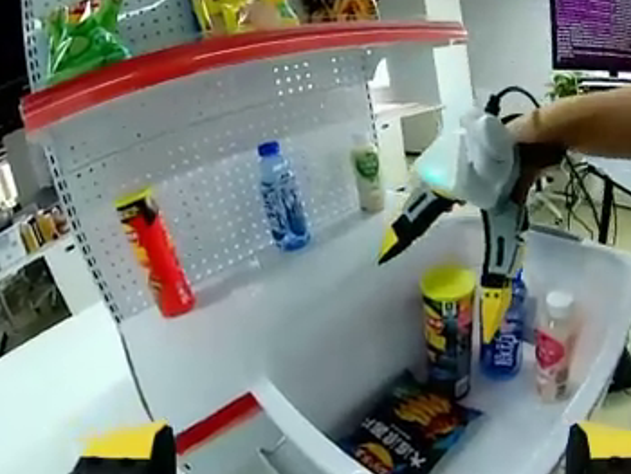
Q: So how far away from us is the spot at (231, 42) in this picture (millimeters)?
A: Around 382 millimeters
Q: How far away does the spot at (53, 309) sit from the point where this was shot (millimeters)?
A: Around 2943 millimeters
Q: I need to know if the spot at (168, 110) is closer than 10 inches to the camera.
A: No
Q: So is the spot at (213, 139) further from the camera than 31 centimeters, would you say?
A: Yes
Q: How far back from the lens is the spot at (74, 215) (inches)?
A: Around 22.5 inches
